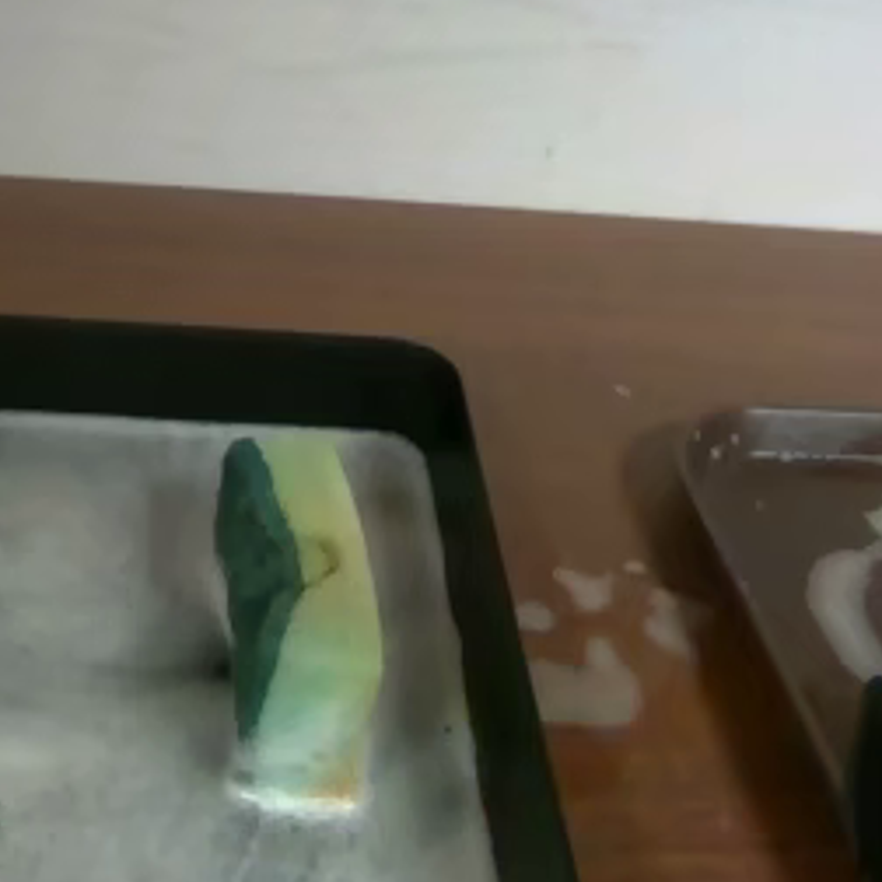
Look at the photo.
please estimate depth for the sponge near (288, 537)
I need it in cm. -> About 30.6 centimetres.
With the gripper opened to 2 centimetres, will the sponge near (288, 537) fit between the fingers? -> No
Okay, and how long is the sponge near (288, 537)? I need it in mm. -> 103 millimetres or so.
